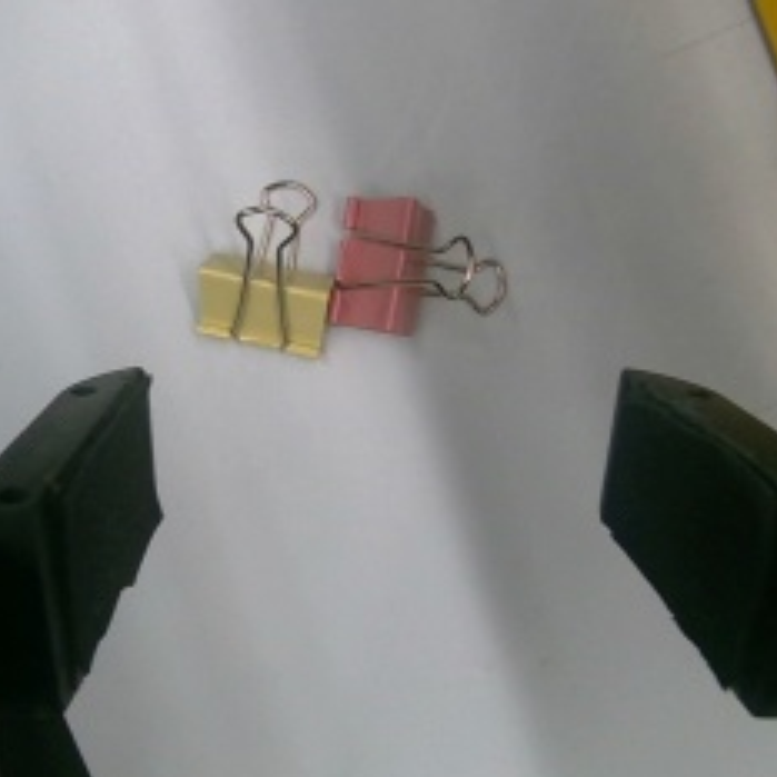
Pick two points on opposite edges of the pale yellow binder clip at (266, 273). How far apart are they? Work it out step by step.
Actual size ~ 5.4 cm
Edge pixels: (255, 341), (281, 183)
Apparent size = sqrt((281 - 255)**2 + (341 - 183)**2) = 160 px
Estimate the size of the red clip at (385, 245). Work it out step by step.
Actual size ~ 4.0 cm
Edge pixels: (373, 327), (392, 198)
Apparent size = sqrt((392 - 373)**2 + (327 - 198)**2) = 130 px
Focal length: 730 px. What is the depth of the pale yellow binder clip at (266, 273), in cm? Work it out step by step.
Depth = focal length * actual size / apparent size = 730 * 5.4 / 160 = 24.6 cm
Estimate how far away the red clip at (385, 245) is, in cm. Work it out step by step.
Depth = focal length * actual size / apparent size = 730 * 4.0 / 130 = 22.5 cm
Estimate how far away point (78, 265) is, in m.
0.247
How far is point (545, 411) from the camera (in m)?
0.246
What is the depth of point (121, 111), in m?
0.243
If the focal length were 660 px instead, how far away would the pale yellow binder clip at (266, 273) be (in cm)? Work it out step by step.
Depth = focal length * actual size / apparent size = 660 * 5.4 / 160 = 22.3 cm
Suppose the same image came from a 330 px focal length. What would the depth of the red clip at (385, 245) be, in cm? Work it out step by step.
Depth = focal length * actual size / apparent size = 330 * 4.0 / 130 = 10.2 cm
